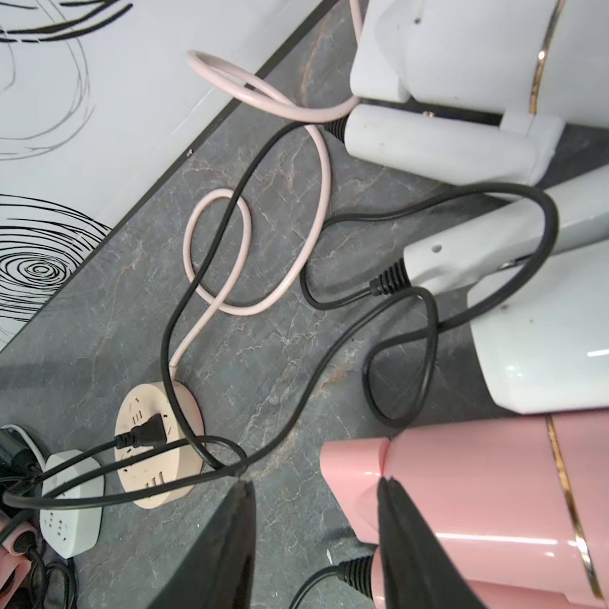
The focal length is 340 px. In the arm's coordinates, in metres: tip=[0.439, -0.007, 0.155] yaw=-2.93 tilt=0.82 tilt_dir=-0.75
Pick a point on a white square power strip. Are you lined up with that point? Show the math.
White square power strip: pixel (70, 527)
Where the gripper would land if lowered straight down: (414, 439)
Offset right in the image ≈ -0.408 m
Offset up in the image ≈ -0.137 m
Image right, in the arm's axes = (cos(yaw), sin(yaw)) = (cos(-2.93), sin(-2.93)) = (-0.978, -0.210)
Image up, in the arm's axes = (-sin(yaw), cos(yaw)) = (0.210, -0.978)
Move = offset right * image right + offset up * image up = -0.408 * (-0.978, -0.210) + (-0.137) * (0.210, -0.978) = (0.370, 0.220) m
Goal = tip + move = (0.439, -0.007) + (0.370, 0.220) = (0.809, 0.213) m
Distance to move = sqrt(0.370^2 + 0.220^2) = 0.430 m
Lined up (within 0.02 m)? 0.430 >= 0.02, so no
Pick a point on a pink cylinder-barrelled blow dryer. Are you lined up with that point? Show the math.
Pink cylinder-barrelled blow dryer: pixel (568, 510)
Where the gripper would land if lowered straight down: (414, 439)
Offset right in the image ≈ 0.061 m
Offset up in the image ≈ -0.015 m
Image right, in the arm's axes = (cos(yaw), sin(yaw)) = (cos(-2.93), sin(-2.93)) = (-0.978, -0.210)
Image up, in the arm's axes = (-sin(yaw), cos(yaw)) = (0.210, -0.978)
Move = offset right * image right + offset up * image up = 0.061 * (-0.978, -0.210) + (-0.015) * (0.210, -0.978) = (-0.063, 0.002) m
Goal = tip + move = (0.439, -0.007) + (-0.063, 0.002) = (0.376, -0.005) m
Distance to move = sqrt((-0.063)^2 + 0.002^2) = 0.063 m
Lined up (within 0.02 m)? 0.063 >= 0.02, so no
